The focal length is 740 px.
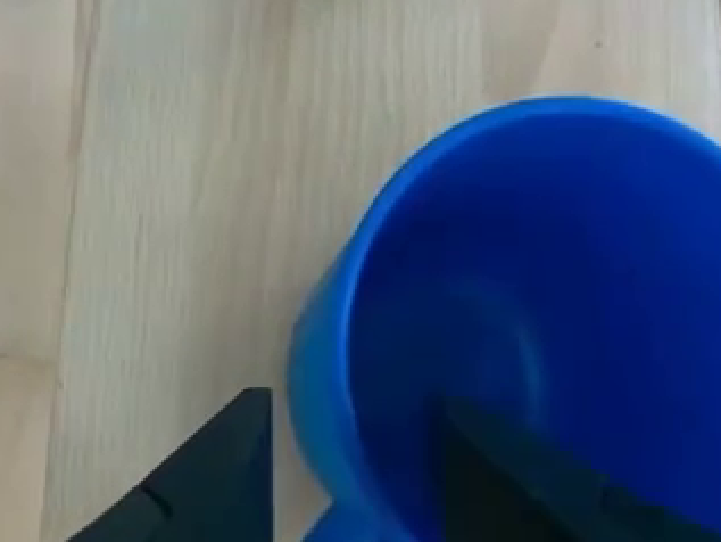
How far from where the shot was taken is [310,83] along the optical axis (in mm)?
219

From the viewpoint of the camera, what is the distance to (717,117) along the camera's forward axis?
24.3 centimetres

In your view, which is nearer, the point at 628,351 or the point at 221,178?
the point at 628,351

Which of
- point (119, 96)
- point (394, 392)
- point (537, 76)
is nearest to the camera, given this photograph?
point (394, 392)

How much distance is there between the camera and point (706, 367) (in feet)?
0.473

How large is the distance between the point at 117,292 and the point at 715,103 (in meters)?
0.192

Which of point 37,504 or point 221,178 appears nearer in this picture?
point 221,178

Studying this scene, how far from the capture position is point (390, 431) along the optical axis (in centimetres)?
17.8

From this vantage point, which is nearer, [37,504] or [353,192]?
[353,192]

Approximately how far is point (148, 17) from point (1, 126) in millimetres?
167

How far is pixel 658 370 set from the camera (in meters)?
0.155

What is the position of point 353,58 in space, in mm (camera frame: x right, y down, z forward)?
(-3, -63, 224)

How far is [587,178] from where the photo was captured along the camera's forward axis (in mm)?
144

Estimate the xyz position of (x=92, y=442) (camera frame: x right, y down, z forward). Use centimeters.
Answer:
(-7.0, 4.5, 18.6)

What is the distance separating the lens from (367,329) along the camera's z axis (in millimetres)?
180

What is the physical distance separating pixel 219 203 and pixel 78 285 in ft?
0.146

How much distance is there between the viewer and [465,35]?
9.18 inches

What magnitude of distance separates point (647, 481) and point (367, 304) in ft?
0.234

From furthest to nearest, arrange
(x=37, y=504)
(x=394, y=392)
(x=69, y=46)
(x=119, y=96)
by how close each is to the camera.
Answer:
1. (x=69, y=46)
2. (x=37, y=504)
3. (x=119, y=96)
4. (x=394, y=392)

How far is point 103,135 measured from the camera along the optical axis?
202 millimetres

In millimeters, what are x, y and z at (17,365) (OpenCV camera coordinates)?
(-155, 42, 320)

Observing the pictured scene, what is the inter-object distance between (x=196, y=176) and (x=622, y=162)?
0.380ft

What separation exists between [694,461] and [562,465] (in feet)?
0.233
